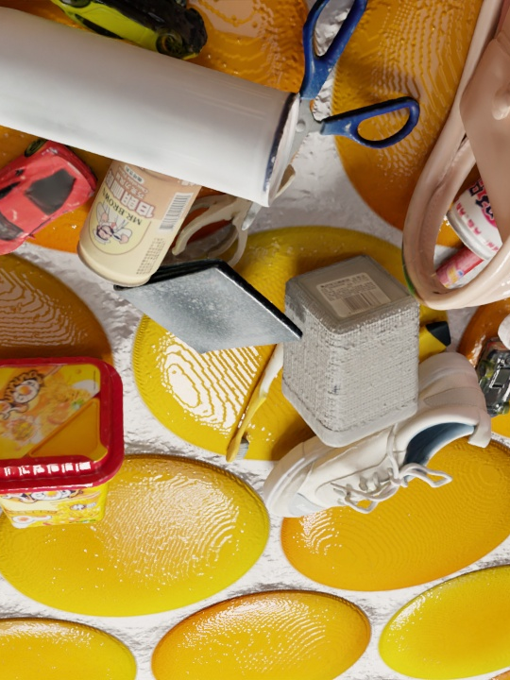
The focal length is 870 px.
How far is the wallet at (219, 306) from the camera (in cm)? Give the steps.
Opposite edges: (115, 287), (300, 338)
Real span ≈ 14.3 cm
Span in the image = √((300 - 115)² + (338 - 287)²) = 192 px
Depth = focal length · real span / span in the image = 870 · 14.3 / 192 = 64.8 cm
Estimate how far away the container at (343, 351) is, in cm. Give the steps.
Opposite edges: (351, 257), (350, 444)
Real span ≈ 14.6 cm
Span in the image = √((351 - 350)² + (444 - 257)²) = 187 px
Depth = focal length · real span / span in the image = 870 · 14.6 / 187 = 67.9 cm
